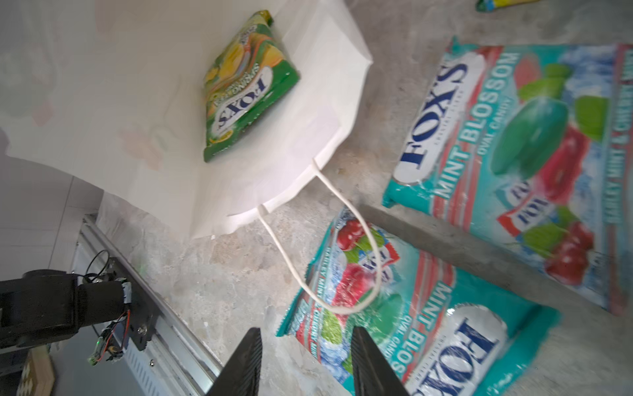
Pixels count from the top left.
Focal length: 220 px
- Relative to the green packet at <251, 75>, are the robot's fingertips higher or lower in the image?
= lower
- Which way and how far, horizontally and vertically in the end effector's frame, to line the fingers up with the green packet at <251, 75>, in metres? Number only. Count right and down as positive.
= [-0.058, -0.105]
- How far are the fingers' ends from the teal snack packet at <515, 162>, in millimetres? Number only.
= 157
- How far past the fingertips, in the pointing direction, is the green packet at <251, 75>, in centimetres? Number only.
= 23.5
